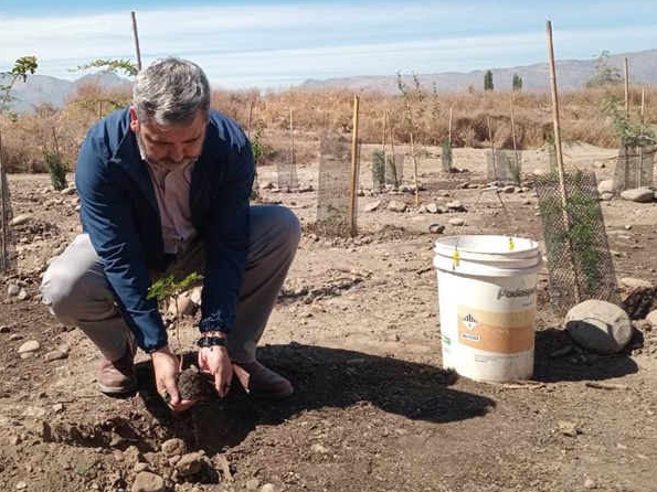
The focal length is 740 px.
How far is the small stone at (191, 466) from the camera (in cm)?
229.5
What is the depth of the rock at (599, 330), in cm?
328.1
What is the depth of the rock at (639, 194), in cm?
759.4
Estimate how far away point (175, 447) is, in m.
2.441
